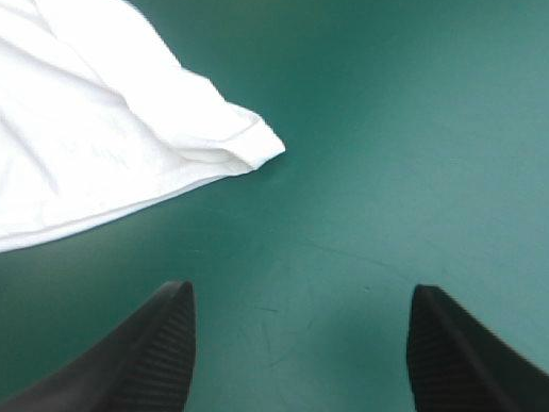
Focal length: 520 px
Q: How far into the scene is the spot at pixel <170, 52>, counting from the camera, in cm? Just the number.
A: 36.7
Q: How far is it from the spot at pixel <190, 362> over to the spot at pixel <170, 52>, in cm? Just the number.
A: 28.9
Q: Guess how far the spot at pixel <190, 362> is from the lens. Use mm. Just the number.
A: 122
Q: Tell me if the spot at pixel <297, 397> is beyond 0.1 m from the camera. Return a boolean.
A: True
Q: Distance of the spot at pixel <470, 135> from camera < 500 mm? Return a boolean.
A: True
